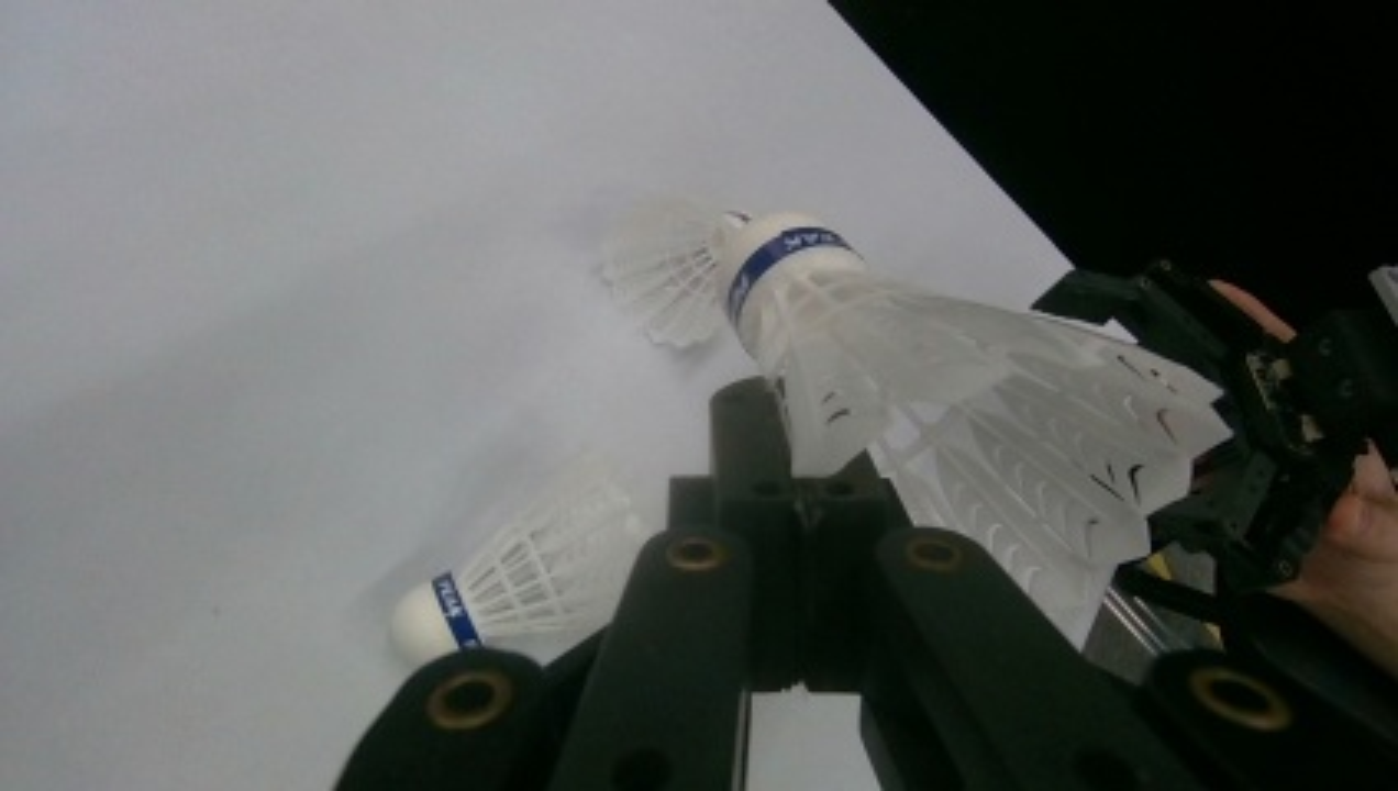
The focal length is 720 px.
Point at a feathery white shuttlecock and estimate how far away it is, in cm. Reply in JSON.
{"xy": [535, 585], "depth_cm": 21.0}
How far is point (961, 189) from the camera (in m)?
0.47
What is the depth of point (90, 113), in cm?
24.8
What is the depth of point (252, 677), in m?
0.20
